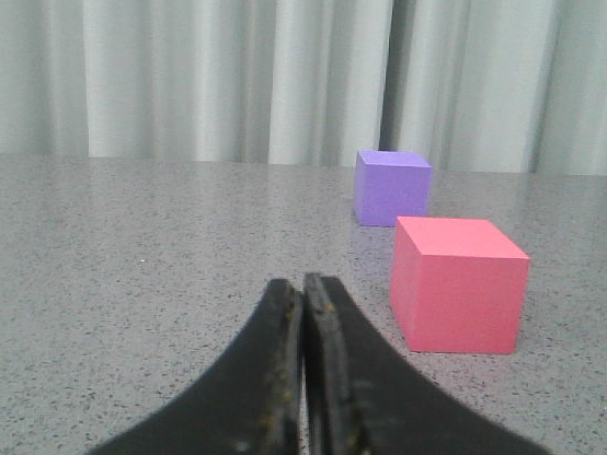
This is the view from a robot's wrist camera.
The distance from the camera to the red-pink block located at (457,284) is 11.8 inches.
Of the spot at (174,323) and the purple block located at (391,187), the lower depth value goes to the spot at (174,323).
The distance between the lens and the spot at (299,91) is 27.3 inches.
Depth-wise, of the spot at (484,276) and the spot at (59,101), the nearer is the spot at (484,276).
